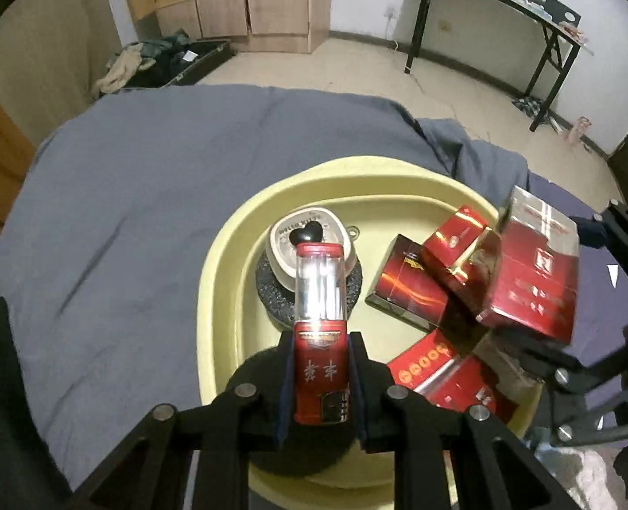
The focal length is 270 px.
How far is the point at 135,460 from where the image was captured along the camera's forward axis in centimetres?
4.4

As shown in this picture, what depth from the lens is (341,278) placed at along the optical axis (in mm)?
125

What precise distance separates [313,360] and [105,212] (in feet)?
0.895

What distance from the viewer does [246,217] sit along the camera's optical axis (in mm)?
184

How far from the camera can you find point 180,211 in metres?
0.230

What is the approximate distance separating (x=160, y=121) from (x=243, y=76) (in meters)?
1.268

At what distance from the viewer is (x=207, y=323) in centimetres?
14.9

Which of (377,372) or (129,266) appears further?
(129,266)

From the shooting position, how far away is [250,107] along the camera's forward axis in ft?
0.946

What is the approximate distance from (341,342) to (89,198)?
324 mm

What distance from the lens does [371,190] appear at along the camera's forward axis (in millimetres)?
207

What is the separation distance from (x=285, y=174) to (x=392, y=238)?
0.115m

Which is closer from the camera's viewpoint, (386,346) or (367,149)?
(386,346)

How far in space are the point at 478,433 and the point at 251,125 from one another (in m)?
0.318

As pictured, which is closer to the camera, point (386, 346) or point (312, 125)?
point (386, 346)

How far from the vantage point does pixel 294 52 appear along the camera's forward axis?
1.374m

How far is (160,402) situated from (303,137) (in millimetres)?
279

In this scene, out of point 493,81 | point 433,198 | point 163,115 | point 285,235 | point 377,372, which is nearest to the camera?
point 377,372

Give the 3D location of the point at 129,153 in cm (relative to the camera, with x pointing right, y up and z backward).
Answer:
(-22.8, 13.0, -26.2)

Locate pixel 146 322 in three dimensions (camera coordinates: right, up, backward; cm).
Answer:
(-13.8, -5.3, -18.7)

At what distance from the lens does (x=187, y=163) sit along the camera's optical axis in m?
0.253

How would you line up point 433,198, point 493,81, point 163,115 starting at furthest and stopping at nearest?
point 493,81
point 163,115
point 433,198

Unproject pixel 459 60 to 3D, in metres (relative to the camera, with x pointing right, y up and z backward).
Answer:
(1.028, 1.411, -1.352)
